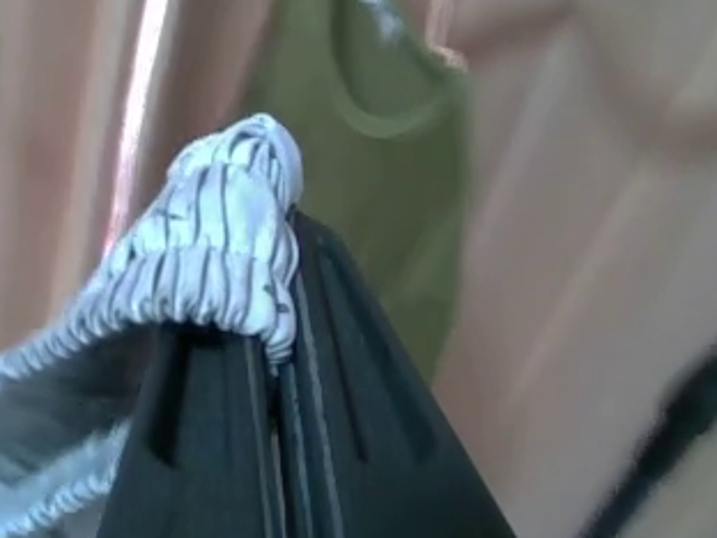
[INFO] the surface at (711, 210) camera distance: 68.3cm.
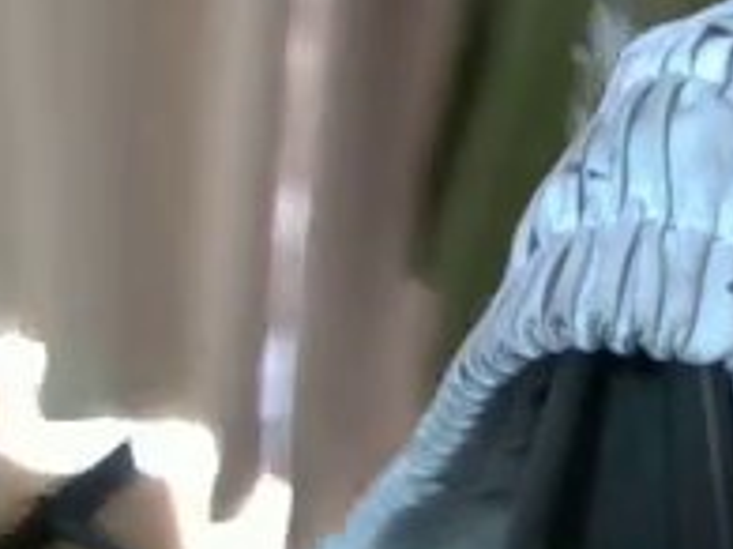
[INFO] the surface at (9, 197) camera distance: 103.9cm.
